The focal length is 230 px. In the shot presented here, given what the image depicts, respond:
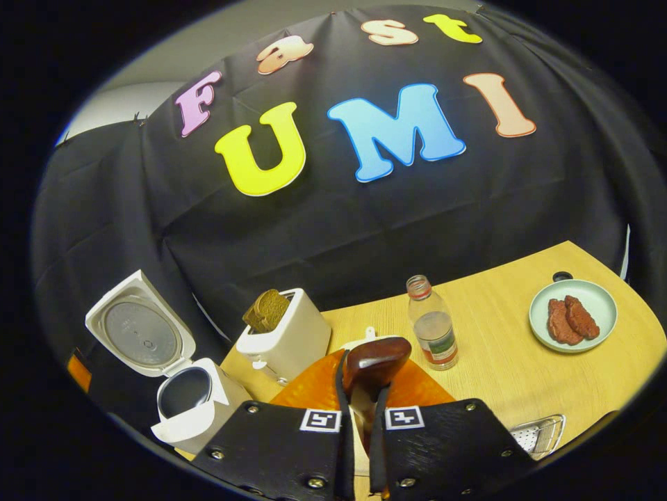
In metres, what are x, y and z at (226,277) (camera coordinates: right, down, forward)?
(-0.414, 0.115, 0.779)

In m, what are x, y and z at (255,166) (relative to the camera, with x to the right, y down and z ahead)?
(-0.247, -0.290, 0.614)

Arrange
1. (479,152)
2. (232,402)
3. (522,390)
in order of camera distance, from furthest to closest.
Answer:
(479,152) > (232,402) > (522,390)

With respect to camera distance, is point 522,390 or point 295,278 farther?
point 295,278

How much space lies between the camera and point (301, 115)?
541mm

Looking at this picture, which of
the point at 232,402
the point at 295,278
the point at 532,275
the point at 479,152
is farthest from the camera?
the point at 295,278

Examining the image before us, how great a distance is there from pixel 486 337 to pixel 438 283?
1.117ft

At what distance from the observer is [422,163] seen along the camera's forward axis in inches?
20.87

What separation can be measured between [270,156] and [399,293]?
2.074 feet

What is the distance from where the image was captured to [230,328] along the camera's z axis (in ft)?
2.740

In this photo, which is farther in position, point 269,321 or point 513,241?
point 513,241

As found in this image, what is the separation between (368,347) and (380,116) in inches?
24.90

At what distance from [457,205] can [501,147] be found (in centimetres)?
26.1

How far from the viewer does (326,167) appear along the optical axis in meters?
0.583

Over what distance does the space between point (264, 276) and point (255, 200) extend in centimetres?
29.4

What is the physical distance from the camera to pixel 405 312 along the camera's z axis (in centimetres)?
51.1

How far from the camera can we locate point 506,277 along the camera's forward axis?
42.0cm

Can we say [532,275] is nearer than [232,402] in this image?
No

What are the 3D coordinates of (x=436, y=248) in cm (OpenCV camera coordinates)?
(30.3, -0.7, 60.6)

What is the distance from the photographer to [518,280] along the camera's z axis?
1.268ft

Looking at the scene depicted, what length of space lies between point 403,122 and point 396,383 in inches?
25.36

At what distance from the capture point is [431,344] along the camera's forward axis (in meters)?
0.273

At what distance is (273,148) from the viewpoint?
1.940 ft
